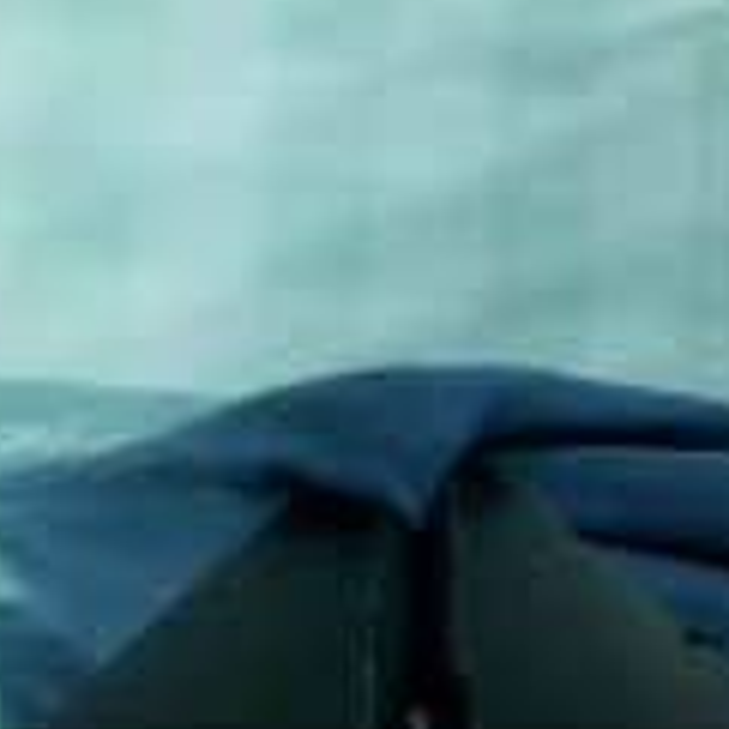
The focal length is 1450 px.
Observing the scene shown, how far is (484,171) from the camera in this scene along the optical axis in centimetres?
50.2

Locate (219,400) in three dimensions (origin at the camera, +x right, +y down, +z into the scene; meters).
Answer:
(-0.047, 0.012, 0.479)

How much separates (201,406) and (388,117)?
4.66 inches

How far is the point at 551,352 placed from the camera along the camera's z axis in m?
0.500

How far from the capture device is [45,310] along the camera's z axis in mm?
471

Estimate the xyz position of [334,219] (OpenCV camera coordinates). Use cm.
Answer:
(-1.0, -4.9, 49.2)

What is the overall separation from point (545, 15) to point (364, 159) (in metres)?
0.086

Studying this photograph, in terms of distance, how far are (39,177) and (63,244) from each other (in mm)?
23

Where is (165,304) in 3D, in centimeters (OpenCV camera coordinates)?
(-6.5, -2.0, 47.7)

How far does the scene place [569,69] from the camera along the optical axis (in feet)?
1.674

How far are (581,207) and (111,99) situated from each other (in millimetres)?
166

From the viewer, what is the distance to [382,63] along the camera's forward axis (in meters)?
0.499

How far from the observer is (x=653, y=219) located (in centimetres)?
51.0

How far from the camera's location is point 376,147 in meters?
0.496

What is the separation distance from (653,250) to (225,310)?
15.3cm

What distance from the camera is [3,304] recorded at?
0.469m

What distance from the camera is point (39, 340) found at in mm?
470

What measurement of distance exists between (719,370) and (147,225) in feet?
0.674
